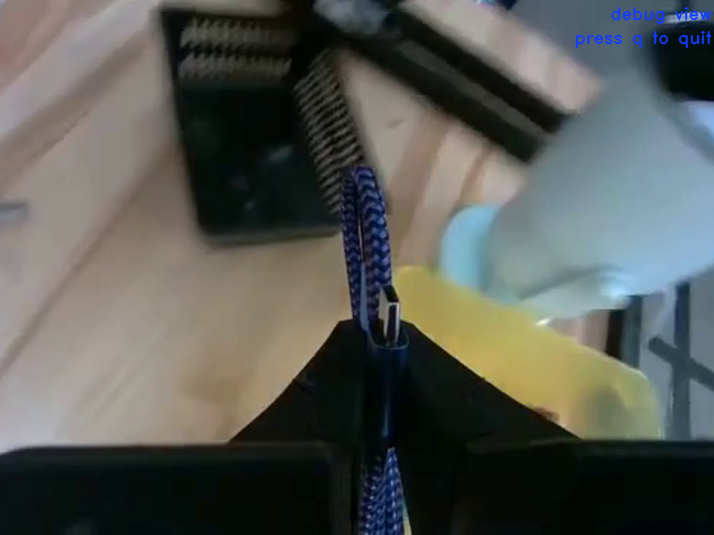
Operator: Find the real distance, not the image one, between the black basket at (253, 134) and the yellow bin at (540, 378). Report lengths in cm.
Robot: 24.7
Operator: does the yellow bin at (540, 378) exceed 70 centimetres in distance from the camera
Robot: No.
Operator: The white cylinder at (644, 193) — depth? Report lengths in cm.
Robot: 20.6
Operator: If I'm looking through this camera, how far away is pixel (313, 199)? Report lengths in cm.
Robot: 32.2
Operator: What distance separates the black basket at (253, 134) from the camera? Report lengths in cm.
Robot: 32.6
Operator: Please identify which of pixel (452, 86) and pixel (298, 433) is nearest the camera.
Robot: pixel (298, 433)
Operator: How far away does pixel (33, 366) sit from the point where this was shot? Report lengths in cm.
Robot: 23.0
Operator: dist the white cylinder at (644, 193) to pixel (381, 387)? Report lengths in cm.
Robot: 17.2
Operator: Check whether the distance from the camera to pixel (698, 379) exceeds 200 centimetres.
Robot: No.
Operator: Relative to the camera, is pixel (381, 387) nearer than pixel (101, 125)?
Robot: Yes.
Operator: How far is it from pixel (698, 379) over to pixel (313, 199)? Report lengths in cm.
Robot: 173.4
